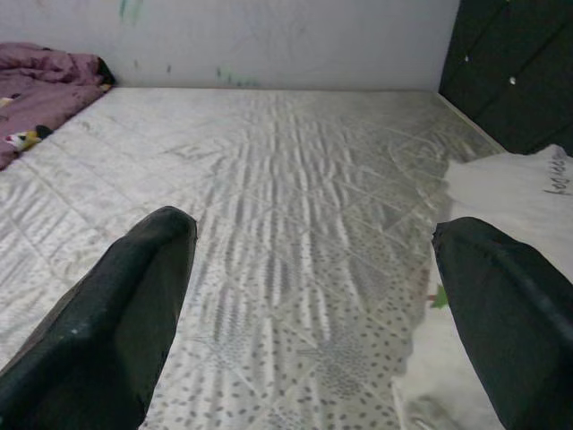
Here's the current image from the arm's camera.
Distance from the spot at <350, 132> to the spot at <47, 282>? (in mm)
822 millimetres

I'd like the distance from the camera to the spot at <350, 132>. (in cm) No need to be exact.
106 centimetres

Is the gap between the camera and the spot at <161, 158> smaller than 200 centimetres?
Yes

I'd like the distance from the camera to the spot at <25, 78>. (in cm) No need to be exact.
126 centimetres

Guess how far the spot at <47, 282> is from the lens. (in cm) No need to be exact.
58 centimetres

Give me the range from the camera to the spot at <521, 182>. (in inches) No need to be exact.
22 inches

